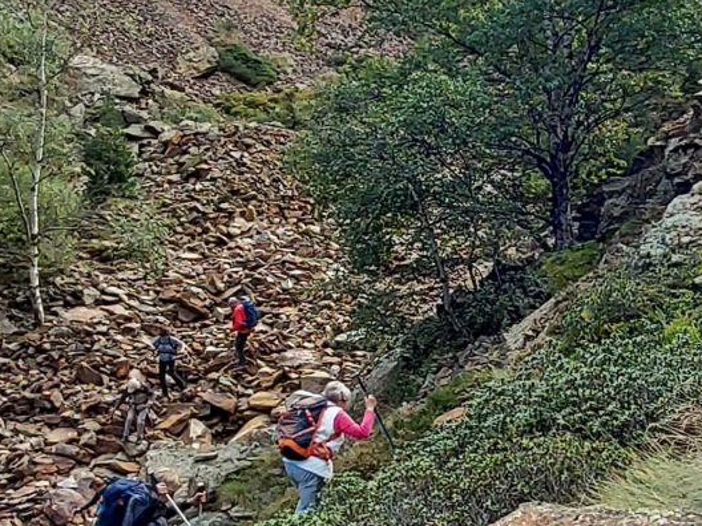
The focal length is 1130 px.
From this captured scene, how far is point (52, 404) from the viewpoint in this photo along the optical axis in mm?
13364

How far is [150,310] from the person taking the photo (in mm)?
15652

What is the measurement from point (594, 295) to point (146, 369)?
754 cm

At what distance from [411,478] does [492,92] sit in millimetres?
6250

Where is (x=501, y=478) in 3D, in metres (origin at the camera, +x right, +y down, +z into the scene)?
(0.65, 0.91, 4.73)

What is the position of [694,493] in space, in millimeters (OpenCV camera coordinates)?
(1177, 788, 3726)

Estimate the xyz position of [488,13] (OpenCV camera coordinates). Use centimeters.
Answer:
(138, -245, 1101)

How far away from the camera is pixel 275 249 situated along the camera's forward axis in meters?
17.9

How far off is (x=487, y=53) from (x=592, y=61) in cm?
109

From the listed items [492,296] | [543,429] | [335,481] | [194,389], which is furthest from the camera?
[194,389]

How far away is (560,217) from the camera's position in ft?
38.2

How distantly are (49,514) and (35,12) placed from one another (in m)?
7.14

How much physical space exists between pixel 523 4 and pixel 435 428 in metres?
5.17

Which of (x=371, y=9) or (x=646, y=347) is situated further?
(x=371, y=9)

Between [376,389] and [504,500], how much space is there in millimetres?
7177

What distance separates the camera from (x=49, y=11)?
1731cm

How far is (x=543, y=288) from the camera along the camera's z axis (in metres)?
10.9

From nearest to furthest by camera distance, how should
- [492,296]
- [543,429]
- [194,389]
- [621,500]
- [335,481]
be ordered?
[621,500]
[543,429]
[335,481]
[492,296]
[194,389]

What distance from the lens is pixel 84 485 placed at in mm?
11359

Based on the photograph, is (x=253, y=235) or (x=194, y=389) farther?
(x=253, y=235)

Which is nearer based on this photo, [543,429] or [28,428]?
[543,429]

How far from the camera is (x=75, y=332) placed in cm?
1473

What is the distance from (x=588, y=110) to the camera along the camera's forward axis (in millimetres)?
11465
